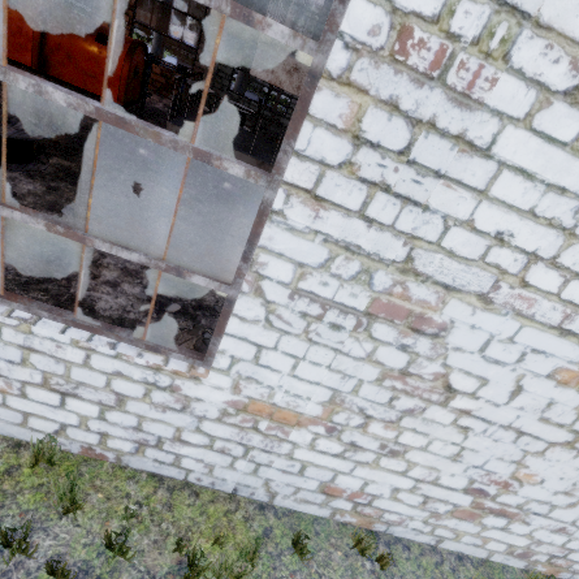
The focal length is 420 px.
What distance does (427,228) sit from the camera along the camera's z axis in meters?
3.38

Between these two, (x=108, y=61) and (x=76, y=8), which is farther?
(x=76, y=8)

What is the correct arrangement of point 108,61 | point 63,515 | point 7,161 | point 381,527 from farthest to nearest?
1. point 108,61
2. point 7,161
3. point 381,527
4. point 63,515

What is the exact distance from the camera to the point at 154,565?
4225 mm

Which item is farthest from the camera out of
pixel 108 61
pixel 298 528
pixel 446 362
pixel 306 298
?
pixel 108 61

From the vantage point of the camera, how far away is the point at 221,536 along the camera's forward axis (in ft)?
15.1

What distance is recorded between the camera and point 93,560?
13.4ft

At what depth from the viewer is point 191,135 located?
8586 millimetres

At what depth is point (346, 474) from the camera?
16.2 feet

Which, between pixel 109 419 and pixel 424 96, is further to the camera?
pixel 109 419

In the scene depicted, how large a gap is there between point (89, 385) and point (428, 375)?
3.53m

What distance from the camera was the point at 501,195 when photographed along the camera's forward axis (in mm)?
3229

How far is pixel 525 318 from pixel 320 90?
265 cm

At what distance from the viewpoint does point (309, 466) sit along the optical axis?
16.1 ft

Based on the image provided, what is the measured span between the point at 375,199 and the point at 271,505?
4.16 meters

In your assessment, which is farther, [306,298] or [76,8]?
[76,8]

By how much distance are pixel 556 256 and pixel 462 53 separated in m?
1.79

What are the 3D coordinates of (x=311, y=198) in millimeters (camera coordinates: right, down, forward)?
(177, -696, 3299)

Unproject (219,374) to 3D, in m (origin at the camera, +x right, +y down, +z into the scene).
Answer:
(-0.71, 0.88, 4.22)

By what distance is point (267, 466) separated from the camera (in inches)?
194

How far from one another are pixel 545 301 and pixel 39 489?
18.0ft

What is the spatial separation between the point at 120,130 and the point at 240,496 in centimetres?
1258

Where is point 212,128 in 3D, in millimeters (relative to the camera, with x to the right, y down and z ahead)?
(-1673, -3502, 9446)
